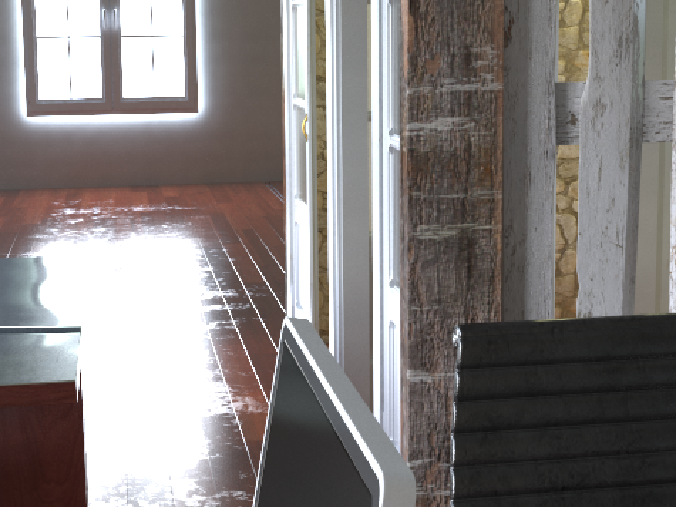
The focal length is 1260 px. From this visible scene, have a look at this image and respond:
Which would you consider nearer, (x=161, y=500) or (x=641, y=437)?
(x=641, y=437)

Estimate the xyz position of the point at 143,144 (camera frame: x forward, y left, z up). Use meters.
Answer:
(11.86, 1.84, 1.03)

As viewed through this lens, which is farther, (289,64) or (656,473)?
(289,64)

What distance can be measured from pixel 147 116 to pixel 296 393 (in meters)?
10.9

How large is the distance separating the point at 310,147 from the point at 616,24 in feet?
9.58

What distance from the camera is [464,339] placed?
2.04 m

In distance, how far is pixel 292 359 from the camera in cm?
121

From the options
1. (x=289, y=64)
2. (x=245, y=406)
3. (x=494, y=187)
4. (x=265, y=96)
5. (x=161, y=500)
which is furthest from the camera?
(x=265, y=96)

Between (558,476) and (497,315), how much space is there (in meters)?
0.39

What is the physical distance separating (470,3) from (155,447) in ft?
9.01

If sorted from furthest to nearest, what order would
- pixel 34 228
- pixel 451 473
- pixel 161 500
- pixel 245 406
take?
1. pixel 34 228
2. pixel 245 406
3. pixel 161 500
4. pixel 451 473

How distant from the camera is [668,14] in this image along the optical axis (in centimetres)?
483

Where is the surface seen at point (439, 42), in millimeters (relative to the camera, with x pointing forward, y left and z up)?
(2240, -180, 378)

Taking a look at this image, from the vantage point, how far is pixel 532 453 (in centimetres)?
206

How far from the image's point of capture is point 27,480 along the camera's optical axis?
3.54m

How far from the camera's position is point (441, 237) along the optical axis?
2306mm

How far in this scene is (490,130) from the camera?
90.0 inches

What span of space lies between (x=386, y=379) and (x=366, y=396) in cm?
90

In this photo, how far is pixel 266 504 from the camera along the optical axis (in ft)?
4.08

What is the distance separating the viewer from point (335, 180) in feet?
15.1

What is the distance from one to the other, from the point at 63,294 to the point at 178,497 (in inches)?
29.7

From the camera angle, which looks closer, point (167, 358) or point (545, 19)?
point (545, 19)

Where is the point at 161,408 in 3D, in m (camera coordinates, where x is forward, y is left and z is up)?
(5.04, 0.70, -0.61)
